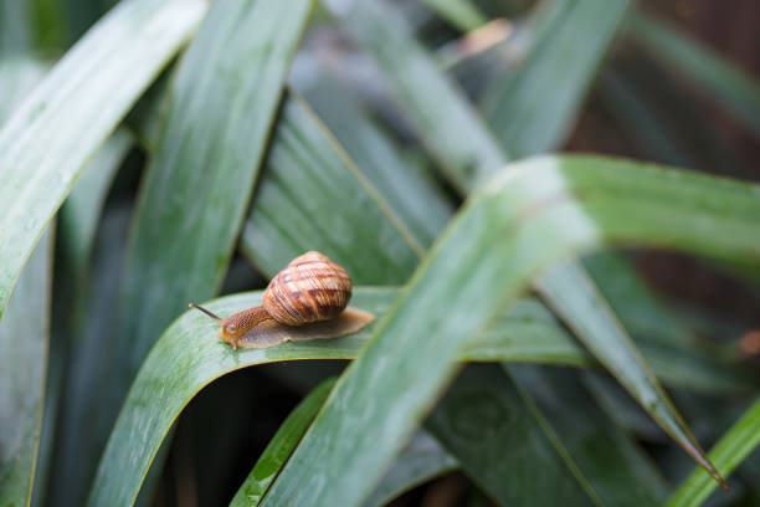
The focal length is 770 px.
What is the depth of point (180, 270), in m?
0.283
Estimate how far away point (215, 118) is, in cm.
28.8
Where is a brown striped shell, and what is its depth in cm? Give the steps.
Position in the image: (308, 291)
Edges: (263, 306), (348, 276)
Apparent span = sqrt((348 - 263)^2 + (306 - 276)^2) = 90 px
Real span: about 3.0 cm
Distance = focal length * real span / apparent span = 770 * 3.0 / 90 = 25.7 cm
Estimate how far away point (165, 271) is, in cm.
28.5
